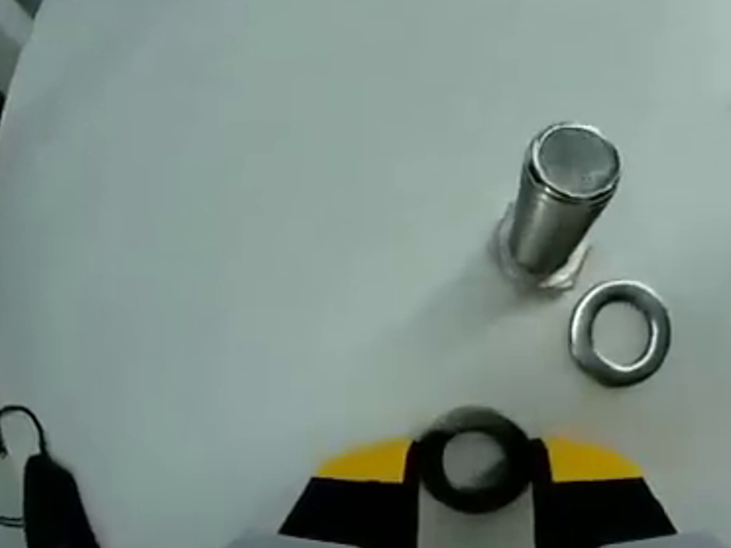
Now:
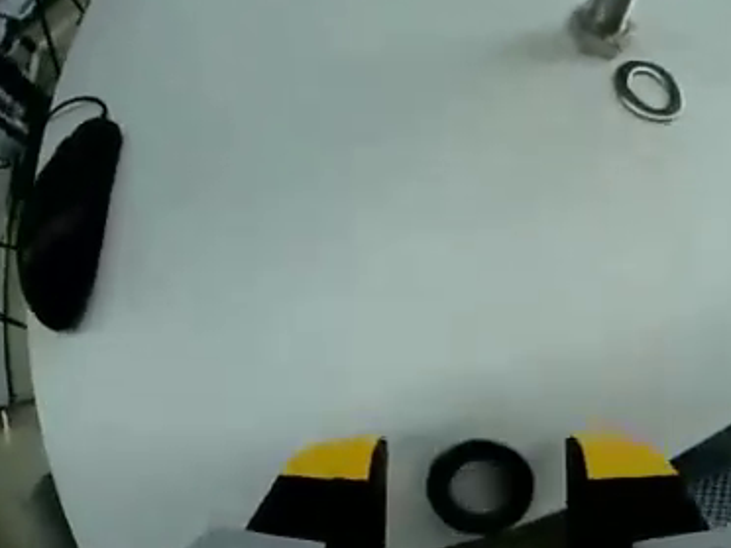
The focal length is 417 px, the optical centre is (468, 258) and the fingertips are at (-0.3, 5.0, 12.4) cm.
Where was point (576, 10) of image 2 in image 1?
[495, 231]
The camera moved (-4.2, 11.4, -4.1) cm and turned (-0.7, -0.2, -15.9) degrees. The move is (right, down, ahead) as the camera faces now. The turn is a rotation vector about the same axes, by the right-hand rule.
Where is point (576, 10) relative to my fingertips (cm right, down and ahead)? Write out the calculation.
Match in image 1: (495, 231)
Lens distortion: too large to triangulate
Estimated depth ~ 16.7 cm
Right of the camera ~ 5.1 cm
Down from the camera ~ -11.7 cm
From the fingertips = (right, down, depth) - fingertips = (5.1, -11.7, 16.7) - (-0.3, 5.0, 12.4) = (5.4, -16.7, 4.3) cm
Between the fingers? no
